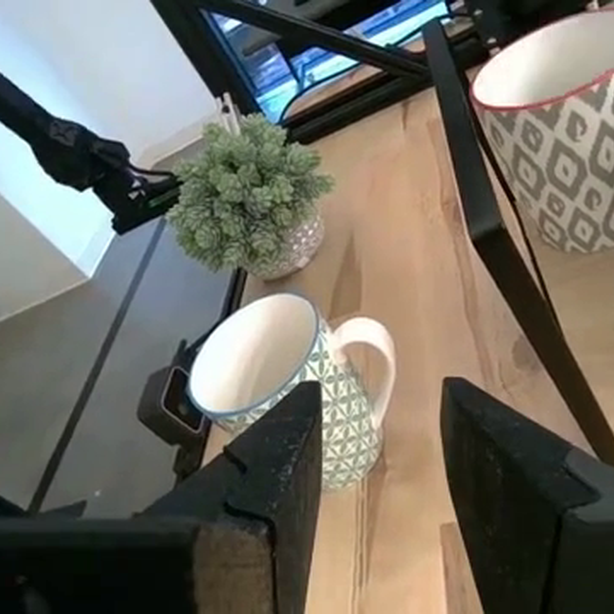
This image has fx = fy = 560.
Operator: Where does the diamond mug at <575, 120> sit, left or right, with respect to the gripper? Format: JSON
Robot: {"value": "right"}
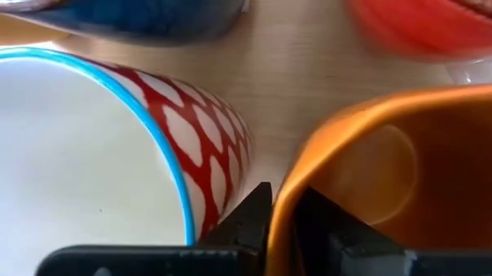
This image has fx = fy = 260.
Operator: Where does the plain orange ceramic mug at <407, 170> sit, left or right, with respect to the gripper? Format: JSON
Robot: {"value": "right"}
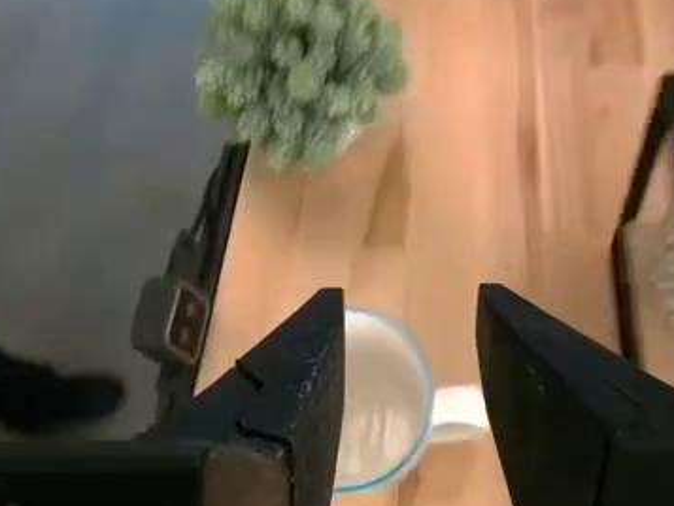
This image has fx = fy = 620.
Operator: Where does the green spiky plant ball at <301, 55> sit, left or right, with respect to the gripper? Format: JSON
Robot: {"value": "left"}
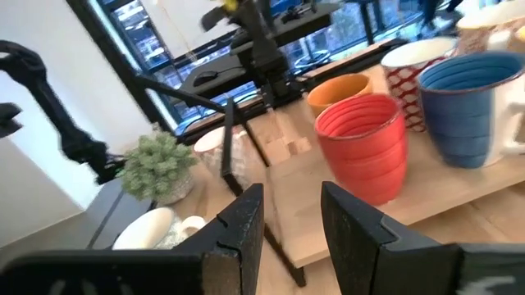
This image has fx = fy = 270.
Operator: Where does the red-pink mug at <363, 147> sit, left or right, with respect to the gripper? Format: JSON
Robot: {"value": "right"}
